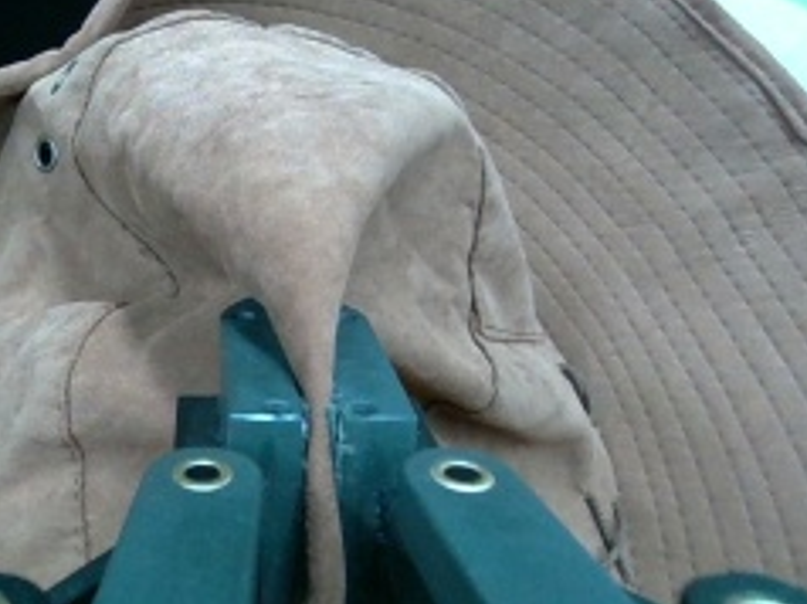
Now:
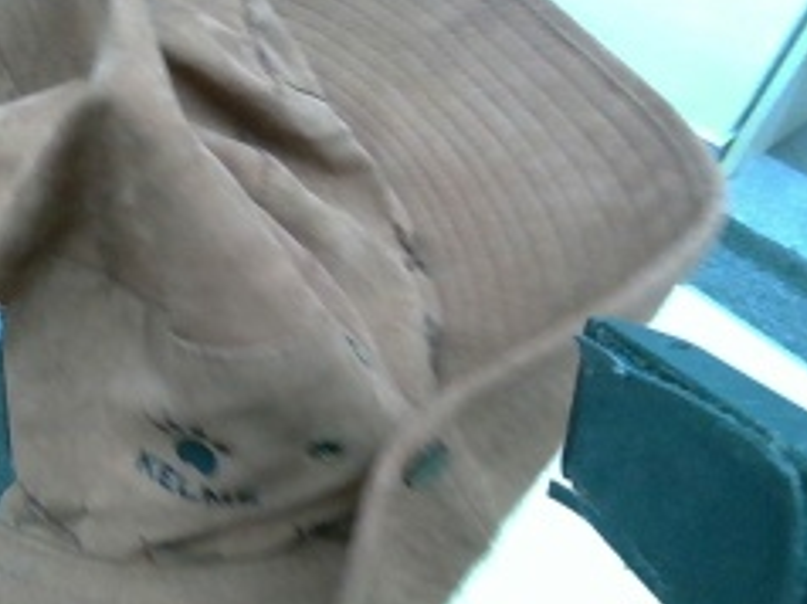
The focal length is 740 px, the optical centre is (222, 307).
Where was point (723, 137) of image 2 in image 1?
hidden
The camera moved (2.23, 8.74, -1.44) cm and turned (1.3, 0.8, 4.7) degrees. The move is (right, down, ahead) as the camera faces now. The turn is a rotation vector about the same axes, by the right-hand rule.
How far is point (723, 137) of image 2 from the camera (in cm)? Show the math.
Match in image 1: hidden, so can't triangulate
Depth ≈ 142.3 cm
